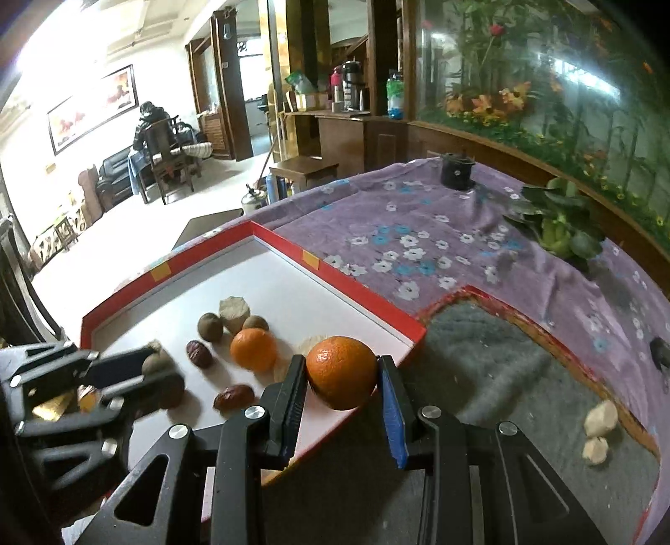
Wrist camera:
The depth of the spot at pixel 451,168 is 41.6cm.
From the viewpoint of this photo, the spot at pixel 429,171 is 48.6cm away.
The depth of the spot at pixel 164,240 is 181.7cm.
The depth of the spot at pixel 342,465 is 14.2cm.
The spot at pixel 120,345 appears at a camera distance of 19.9cm.
